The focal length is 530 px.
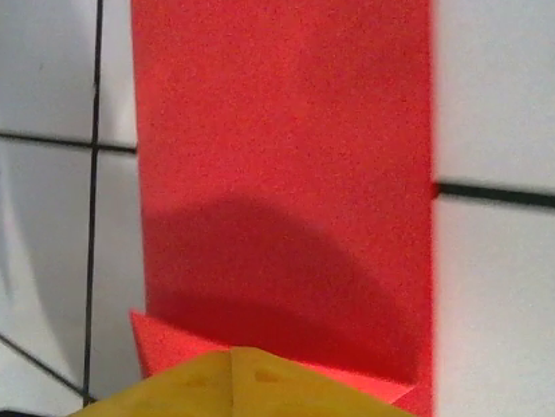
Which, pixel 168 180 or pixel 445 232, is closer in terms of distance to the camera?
pixel 445 232

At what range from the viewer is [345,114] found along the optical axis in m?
0.130

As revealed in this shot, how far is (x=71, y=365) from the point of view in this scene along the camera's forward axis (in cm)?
21.3

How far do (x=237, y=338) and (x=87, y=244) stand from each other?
0.262ft

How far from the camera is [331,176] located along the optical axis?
0.440ft

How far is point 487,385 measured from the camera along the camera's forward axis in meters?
0.116

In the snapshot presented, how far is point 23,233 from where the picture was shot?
0.232 meters

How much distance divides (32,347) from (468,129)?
0.208m

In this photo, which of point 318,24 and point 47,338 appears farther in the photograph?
point 47,338

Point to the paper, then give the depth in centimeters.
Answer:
[286, 124], 14.1 centimeters

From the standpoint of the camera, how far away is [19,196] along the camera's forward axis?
0.232 metres

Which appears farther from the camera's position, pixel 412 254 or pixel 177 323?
pixel 177 323

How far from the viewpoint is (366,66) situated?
126 millimetres

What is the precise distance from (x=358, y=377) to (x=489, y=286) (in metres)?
0.039

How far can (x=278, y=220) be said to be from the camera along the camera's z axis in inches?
5.71

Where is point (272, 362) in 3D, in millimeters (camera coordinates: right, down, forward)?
(-1, 24, 85)

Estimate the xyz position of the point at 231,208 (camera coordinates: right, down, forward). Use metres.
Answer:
(-0.014, 0.000, 0.155)
